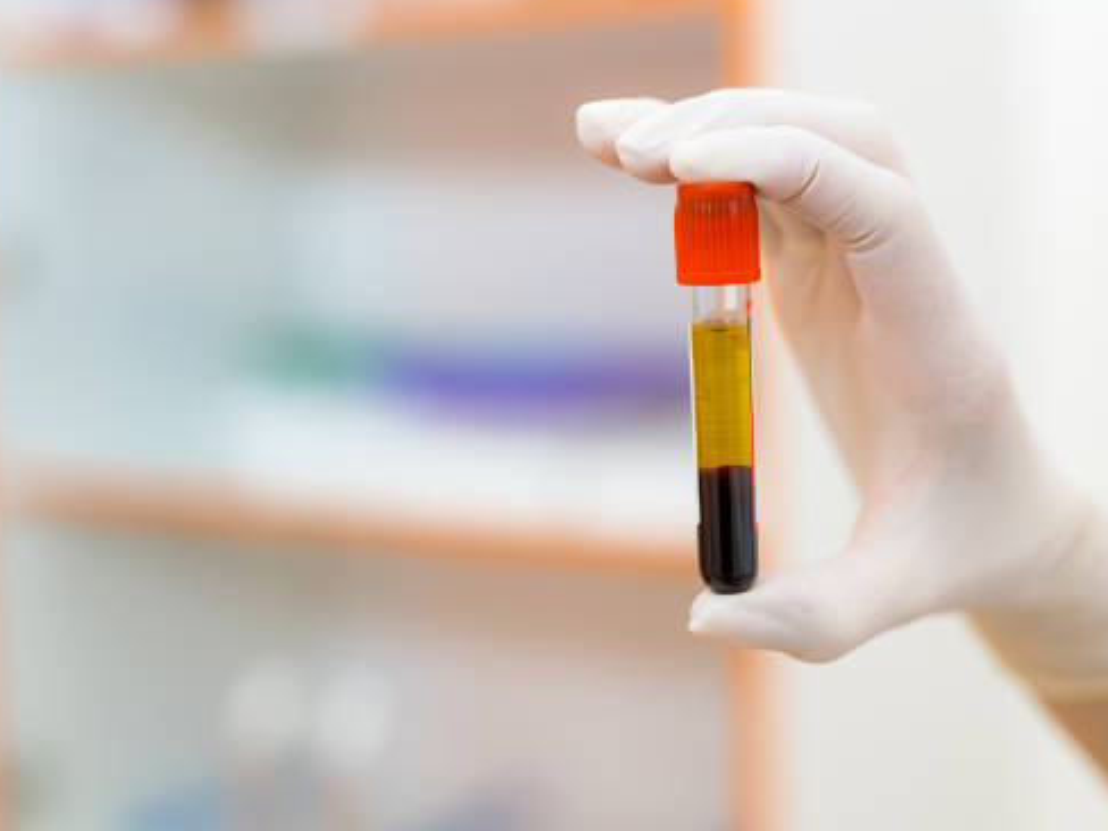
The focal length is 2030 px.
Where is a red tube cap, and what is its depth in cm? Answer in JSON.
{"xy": [716, 234], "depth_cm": 38.5}
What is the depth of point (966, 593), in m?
0.447
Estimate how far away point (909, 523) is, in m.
0.434
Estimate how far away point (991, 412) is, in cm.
43.5
